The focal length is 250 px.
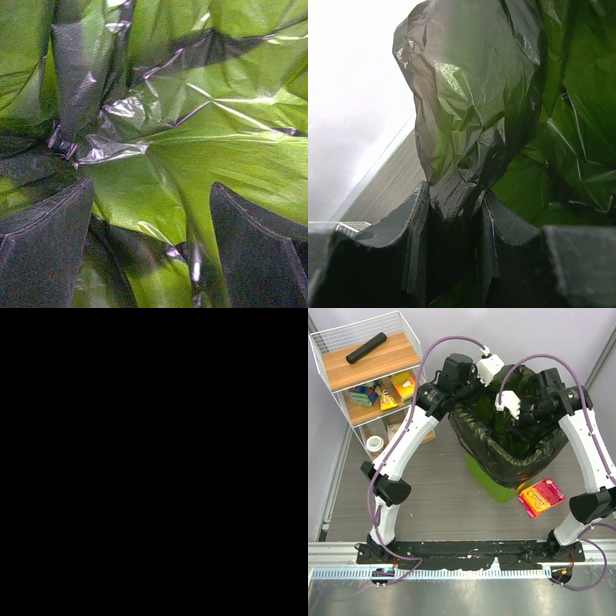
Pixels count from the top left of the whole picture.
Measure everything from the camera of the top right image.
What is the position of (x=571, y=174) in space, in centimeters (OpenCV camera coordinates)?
(11.0, 2.1, 25.5)

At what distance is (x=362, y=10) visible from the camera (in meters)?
0.392

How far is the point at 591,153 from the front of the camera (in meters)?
0.255

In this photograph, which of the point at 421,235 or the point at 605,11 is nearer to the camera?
the point at 421,235

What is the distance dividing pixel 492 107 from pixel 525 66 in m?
0.027

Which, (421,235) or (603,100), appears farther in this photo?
(603,100)

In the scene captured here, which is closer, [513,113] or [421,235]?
[421,235]

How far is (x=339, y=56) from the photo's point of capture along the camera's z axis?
410 mm

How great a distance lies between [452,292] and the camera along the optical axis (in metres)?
0.115

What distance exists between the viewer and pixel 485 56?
111 mm

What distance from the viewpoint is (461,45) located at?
0.112 meters

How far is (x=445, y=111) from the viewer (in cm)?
11.0

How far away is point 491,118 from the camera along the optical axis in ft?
0.348

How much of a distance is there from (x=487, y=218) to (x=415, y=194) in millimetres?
41

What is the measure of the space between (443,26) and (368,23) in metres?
0.364

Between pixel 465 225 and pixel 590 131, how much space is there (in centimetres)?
19.9

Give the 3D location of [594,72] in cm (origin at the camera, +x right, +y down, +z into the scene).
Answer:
(11.8, -7.3, 22.5)

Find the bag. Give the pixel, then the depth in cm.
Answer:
(464,96), 10.6 cm
